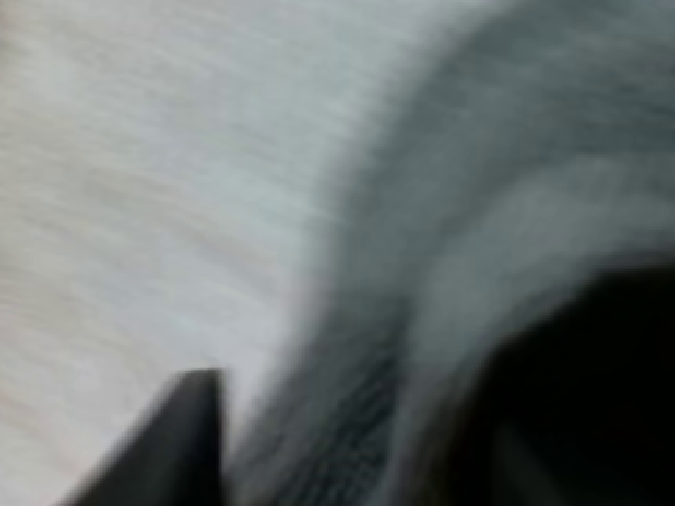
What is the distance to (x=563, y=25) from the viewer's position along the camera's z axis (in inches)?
8.34

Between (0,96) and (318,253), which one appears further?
(0,96)

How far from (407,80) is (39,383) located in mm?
160

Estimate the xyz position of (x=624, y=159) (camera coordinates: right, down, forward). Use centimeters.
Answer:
(6.2, -2.0, 21.0)

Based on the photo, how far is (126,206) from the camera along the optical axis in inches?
11.02

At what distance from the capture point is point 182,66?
0.263 metres

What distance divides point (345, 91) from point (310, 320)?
6.1 centimetres

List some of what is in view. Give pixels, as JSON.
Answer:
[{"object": "towel", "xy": [527, 223]}]

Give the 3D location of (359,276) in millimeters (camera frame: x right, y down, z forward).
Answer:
(6, 6, 242)

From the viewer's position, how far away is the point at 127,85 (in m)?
0.274

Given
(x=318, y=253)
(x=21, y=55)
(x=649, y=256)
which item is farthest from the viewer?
(x=21, y=55)

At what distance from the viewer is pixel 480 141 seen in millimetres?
224

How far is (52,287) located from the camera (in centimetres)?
30.0

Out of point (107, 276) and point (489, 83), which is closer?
point (489, 83)

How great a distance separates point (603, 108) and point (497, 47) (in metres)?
0.028

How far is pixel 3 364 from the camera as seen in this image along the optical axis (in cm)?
31.5

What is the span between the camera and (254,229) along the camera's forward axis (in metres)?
0.258

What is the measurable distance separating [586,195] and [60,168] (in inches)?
6.35
